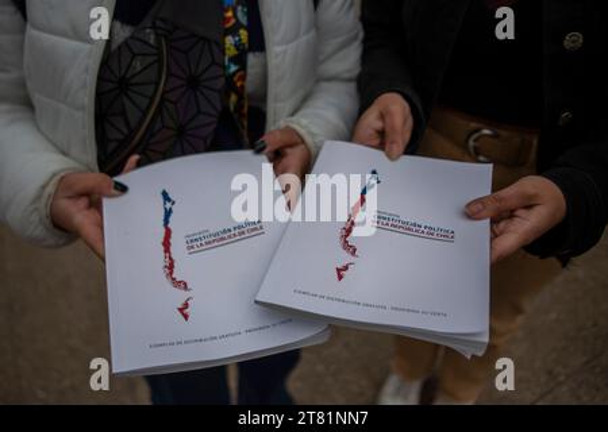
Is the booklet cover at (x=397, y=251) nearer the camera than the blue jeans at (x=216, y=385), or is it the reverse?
booklet cover
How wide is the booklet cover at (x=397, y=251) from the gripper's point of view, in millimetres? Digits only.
200
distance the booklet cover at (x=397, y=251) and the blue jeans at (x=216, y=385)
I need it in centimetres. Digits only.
46.3
